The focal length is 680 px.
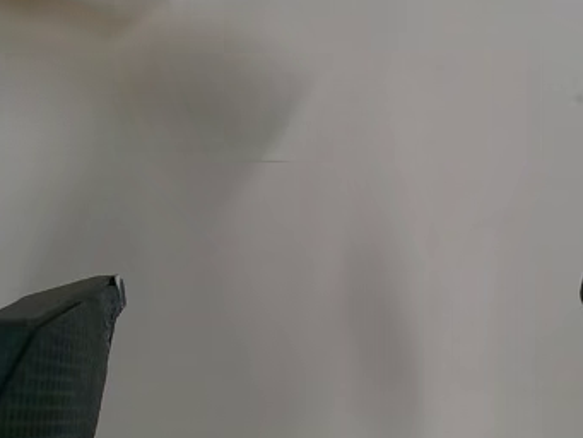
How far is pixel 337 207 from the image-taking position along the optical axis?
8.51 inches

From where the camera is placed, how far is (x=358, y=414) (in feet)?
0.539

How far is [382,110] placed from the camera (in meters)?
0.257

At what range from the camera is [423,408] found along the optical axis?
0.549 feet

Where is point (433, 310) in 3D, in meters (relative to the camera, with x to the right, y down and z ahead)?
(0.041, 0.026, 0.190)

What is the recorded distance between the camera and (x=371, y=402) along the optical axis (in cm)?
16.7

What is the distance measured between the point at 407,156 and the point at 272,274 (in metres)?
0.077

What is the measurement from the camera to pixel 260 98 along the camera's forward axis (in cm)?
24.9

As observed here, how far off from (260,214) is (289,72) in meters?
0.078

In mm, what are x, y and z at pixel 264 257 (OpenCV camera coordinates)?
(-8, 11, 197)

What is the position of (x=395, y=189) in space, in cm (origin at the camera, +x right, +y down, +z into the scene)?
(3.5, -1.0, 22.7)

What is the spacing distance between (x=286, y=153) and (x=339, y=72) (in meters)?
0.056

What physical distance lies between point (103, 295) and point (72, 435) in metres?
0.023

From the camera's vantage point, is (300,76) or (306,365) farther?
(300,76)

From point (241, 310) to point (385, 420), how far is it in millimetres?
47

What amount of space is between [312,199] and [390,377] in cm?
6.8

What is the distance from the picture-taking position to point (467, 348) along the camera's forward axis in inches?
7.17

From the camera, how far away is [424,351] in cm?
18.0

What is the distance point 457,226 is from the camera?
218mm

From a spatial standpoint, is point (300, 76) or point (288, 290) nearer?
point (288, 290)
